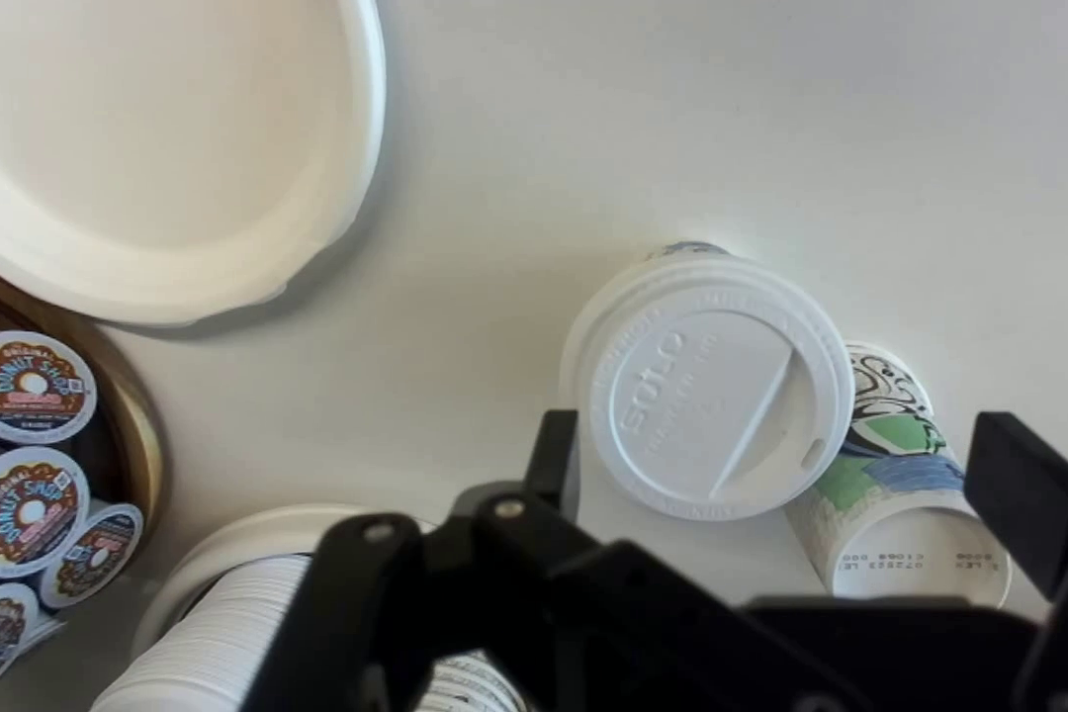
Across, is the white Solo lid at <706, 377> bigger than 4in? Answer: No.
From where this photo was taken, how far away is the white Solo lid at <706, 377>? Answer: 21.8cm.
